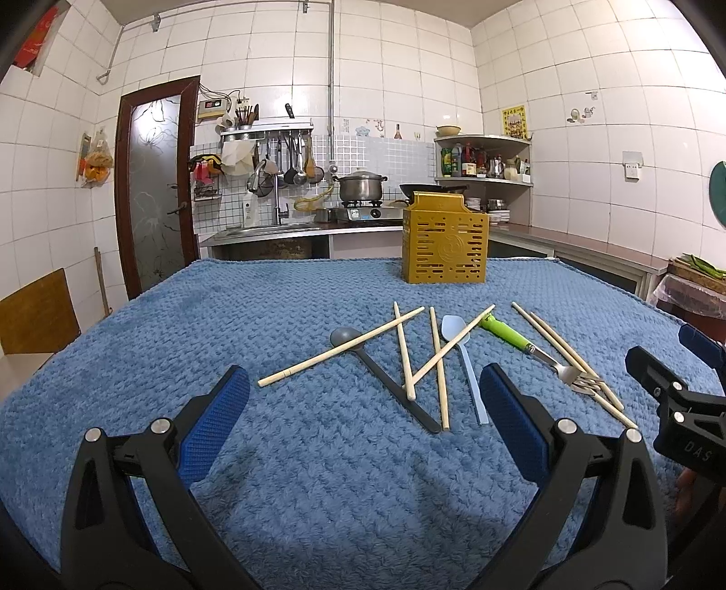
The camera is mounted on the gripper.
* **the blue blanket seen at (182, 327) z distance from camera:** 32 cm
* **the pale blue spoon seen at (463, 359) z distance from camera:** 25 cm
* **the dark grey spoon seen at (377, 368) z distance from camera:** 25 cm
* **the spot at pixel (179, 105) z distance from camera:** 127 cm
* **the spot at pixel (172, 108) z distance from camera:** 127 cm
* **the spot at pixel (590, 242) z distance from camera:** 111 cm
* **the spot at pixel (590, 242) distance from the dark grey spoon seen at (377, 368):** 151 cm
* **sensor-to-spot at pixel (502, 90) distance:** 164 cm
